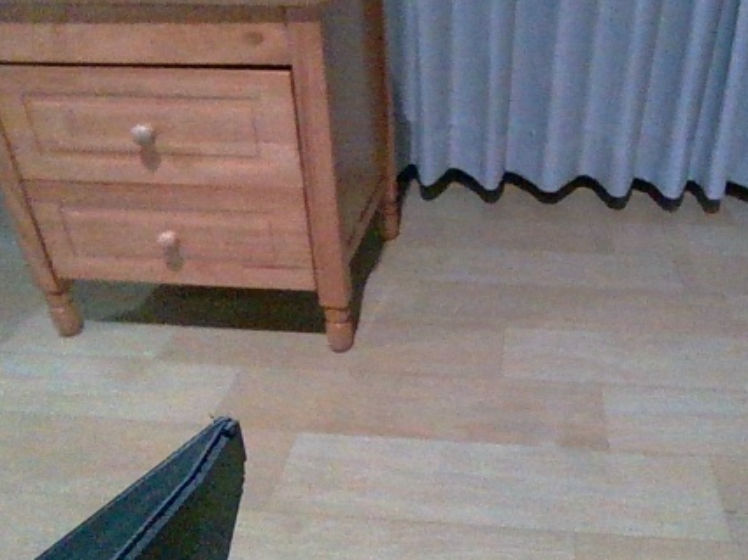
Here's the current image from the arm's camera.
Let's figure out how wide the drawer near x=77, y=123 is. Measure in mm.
136 mm.
